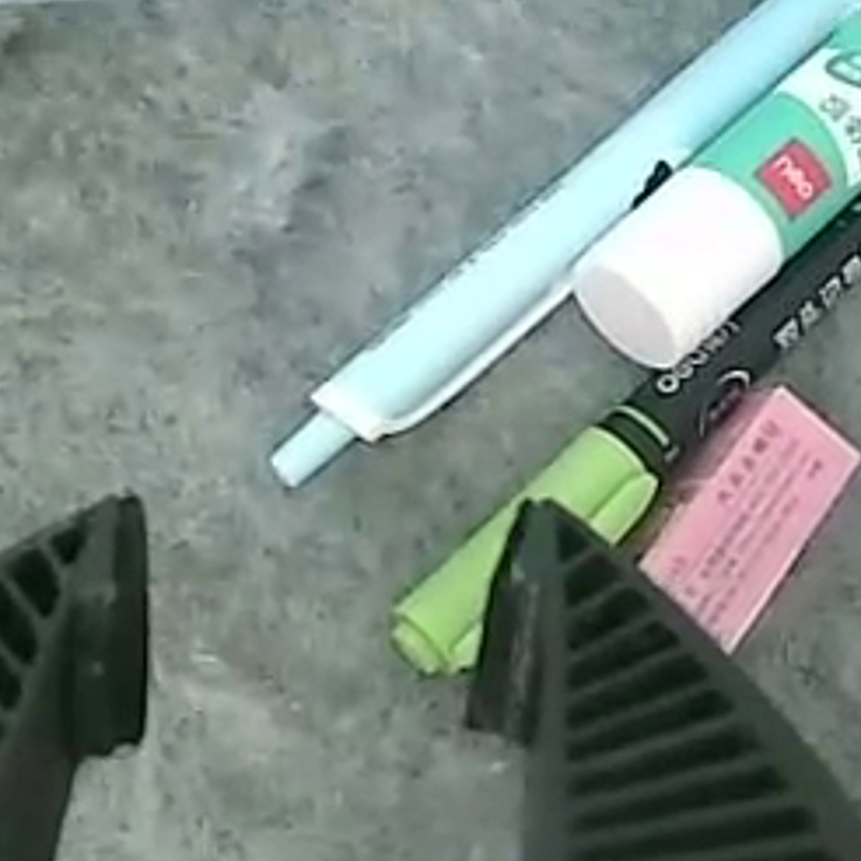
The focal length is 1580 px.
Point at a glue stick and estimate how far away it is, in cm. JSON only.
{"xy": [782, 173], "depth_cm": 21.6}
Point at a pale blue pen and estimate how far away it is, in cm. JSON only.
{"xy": [484, 306], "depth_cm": 21.6}
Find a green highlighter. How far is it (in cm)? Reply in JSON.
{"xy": [610, 474], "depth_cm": 21.0}
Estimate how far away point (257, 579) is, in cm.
21.1
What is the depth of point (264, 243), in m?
0.22
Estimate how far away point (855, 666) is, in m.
0.22
